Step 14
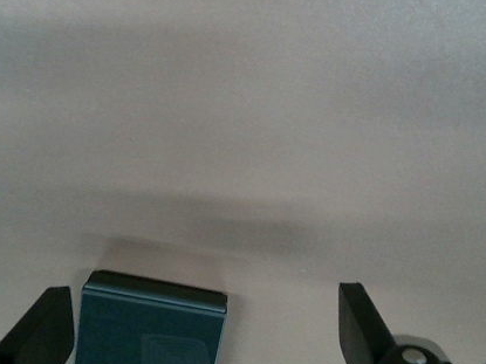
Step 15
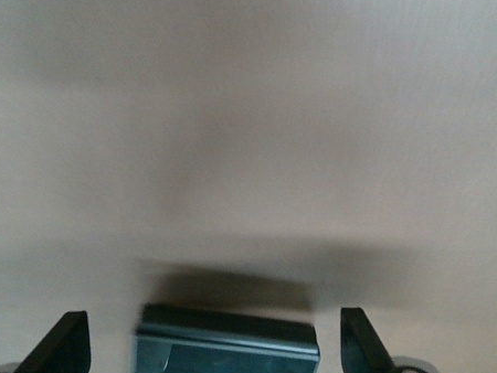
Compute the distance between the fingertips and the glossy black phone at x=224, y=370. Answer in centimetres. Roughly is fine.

approx. 2 cm

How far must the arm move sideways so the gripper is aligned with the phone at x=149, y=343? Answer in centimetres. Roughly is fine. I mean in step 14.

left by 3 cm

